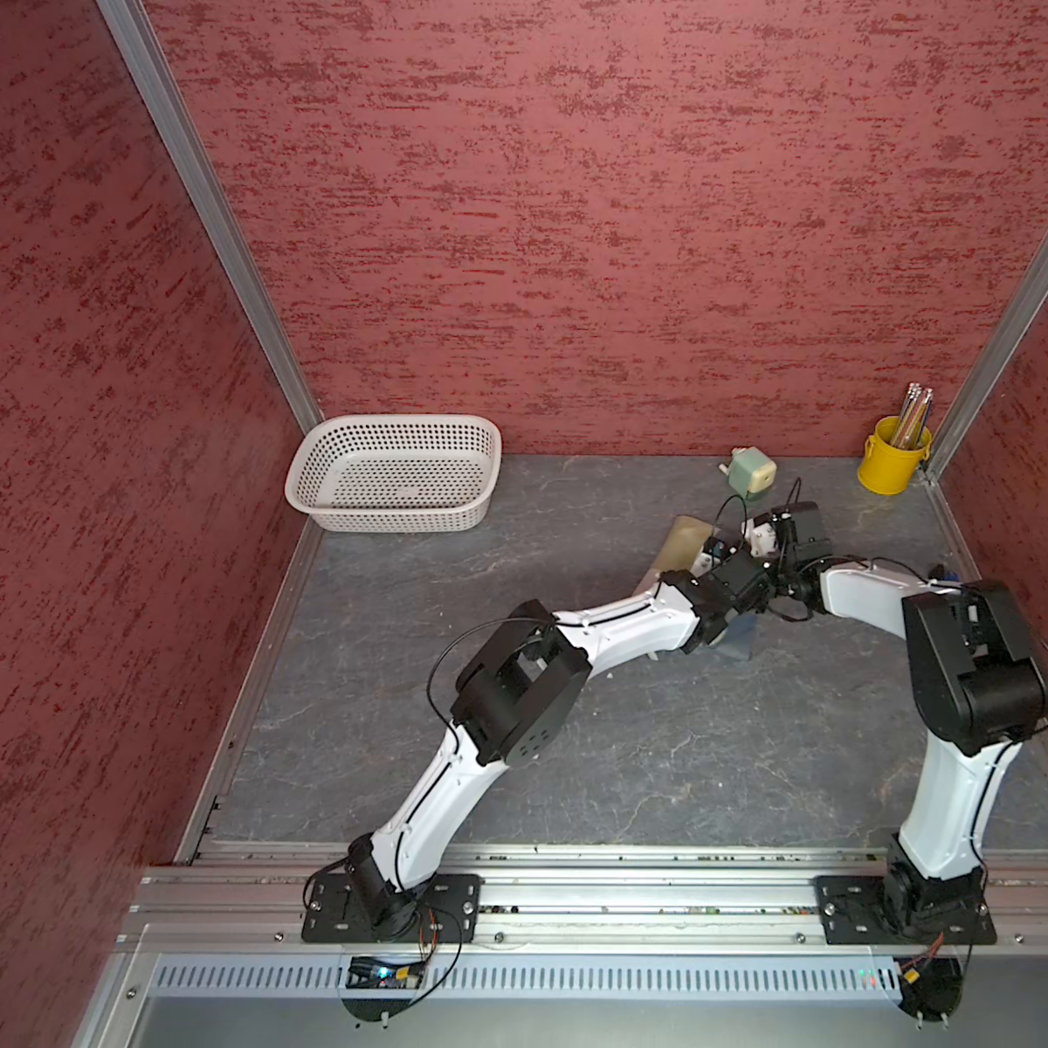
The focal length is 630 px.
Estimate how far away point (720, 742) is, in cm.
88.8
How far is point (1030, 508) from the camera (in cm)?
100.1
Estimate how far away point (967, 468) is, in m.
1.177
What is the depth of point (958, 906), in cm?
69.5
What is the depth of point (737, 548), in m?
0.793
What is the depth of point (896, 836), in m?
0.682
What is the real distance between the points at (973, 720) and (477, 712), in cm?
42.6
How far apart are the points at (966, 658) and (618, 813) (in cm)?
48.8
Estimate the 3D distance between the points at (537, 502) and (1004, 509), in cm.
80.6
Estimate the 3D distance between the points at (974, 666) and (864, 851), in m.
0.409
